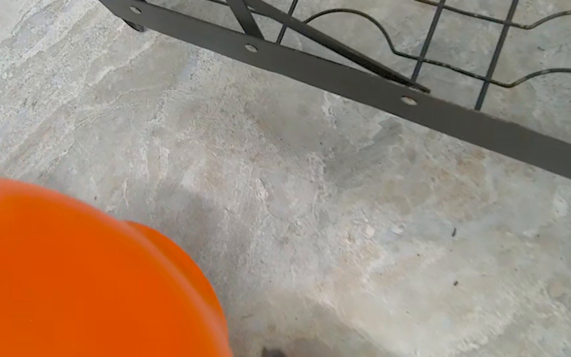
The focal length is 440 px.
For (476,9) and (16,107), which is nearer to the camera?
(476,9)

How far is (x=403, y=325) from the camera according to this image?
0.28 meters

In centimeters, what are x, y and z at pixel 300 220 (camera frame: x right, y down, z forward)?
(0.7, 2.5, 29.9)

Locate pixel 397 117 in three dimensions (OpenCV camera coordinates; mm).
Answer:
(69, -38, 292)

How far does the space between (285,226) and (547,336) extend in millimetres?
150

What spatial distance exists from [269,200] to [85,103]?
0.18 meters

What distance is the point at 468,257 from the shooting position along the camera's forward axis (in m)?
0.27

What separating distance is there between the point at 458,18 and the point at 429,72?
0.120ft

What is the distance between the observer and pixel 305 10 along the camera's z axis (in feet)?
1.03

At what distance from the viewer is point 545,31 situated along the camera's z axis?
0.890ft

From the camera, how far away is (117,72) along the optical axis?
35.2cm

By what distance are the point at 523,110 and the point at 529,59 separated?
2.9 cm

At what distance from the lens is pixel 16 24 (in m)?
0.39

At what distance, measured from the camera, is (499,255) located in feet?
0.89

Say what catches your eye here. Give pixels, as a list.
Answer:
- plain orange bowl (15, 346)
- dish rack (454, 120)

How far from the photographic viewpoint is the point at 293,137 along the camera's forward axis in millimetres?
307

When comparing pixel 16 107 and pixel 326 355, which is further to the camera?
pixel 16 107
